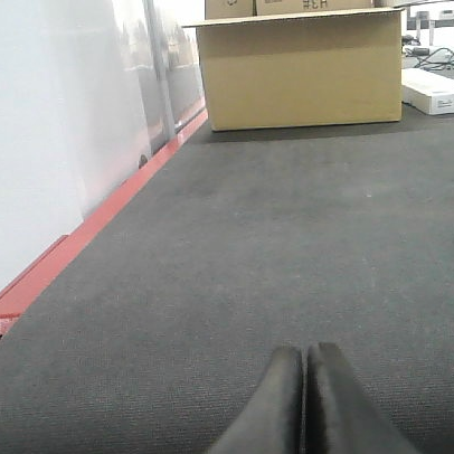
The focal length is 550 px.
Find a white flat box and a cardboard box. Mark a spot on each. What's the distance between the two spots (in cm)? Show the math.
White flat box: at (443, 92), depth ≈ 137.4 cm
Cardboard box: at (301, 71), depth ≈ 126.1 cm
Gap across the image ≈ 35.2 cm
Depth gap = 137.4 − 126.1 = 11.3 cm
Total distance = √(gap across the image² + depth gap²) = √(35.2² + 11.3²) = 37.0 cm
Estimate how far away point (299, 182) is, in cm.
89.2
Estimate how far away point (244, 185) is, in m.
0.898
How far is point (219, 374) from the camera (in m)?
0.436
